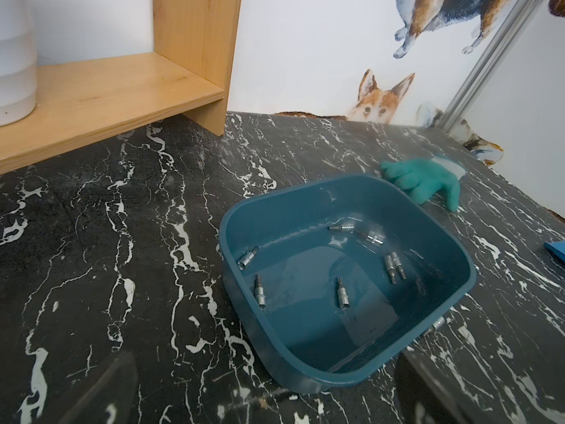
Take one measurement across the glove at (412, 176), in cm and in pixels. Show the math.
True span ≈ 14.3 cm
Edges: (381, 169), (459, 187)
Span in pixels = √((459 − 381)² + (187 − 169)²) = 80 px
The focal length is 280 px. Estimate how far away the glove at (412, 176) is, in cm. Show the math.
Distance = focal length × true span / span in pixels = 280 × 14.3 / 80 = 50.0 cm
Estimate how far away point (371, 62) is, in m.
0.594
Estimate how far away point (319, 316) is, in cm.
26.9
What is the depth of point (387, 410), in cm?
22.8
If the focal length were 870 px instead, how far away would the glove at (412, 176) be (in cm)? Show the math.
Distance = focal length × true span / span in pixels = 870 × 14.3 / 80 = 155.5 cm
